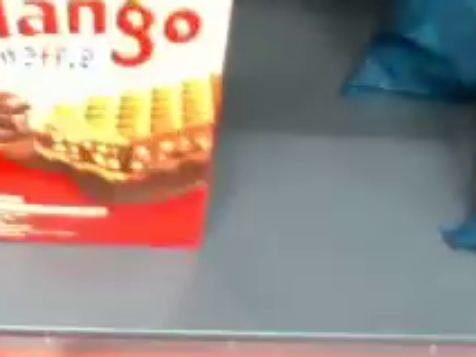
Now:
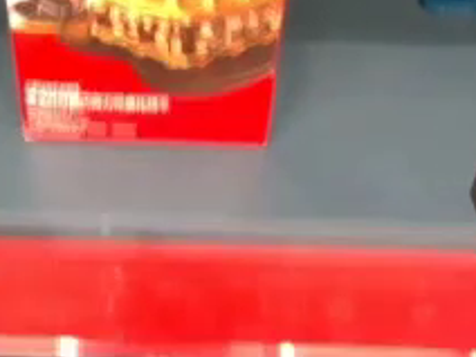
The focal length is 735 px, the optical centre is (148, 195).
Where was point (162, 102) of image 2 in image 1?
[101, 209]
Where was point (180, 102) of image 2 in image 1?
[117, 209]
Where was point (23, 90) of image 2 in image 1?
out of view
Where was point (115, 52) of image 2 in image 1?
[57, 167]
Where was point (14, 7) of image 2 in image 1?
out of view
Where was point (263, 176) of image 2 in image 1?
[194, 279]
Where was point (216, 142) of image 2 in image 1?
[151, 243]
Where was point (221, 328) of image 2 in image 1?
out of view
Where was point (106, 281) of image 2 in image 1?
out of view
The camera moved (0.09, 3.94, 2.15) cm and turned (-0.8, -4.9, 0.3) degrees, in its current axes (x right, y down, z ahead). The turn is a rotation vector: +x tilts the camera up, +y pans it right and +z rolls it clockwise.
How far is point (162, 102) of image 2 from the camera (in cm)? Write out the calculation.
Same point in image 1: (101, 209)
Lens distortion: small
Without the rotation = (101, 209) rotated by (0.8, 4.9, -0.3) degrees = (164, 199)
Disparity in y = 199 - 102 = 97 px
Pixels from centre = 199 - 195 = 4 px
Depth = (focal length * move down - pixels from centre * move ahead) / disparity = (735 * 3.94 - 4 * 2.15) / 97 = (2895.9 - 8.6) / 97 = 2887.3 / 97 = 29.8 cm
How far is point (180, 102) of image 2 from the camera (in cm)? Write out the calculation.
Same point in image 1: (117, 209)
Lens distortion: small
Without the rotation = (117, 209) rotated by (0.8, 4.9, -0.3) degrees = (180, 199)
Disparity in y = 199 - 102 = 97 px
Pixels from centre = 199 - 195 = 4 px
Depth = (focal length * move down - pixels from centre * move ahead) / disparity = (735 * 3.94 - 4 * 2.15) / 97 = (2895.9 - 8.6) / 97 = 2887.3 / 97 = 29.8 cm
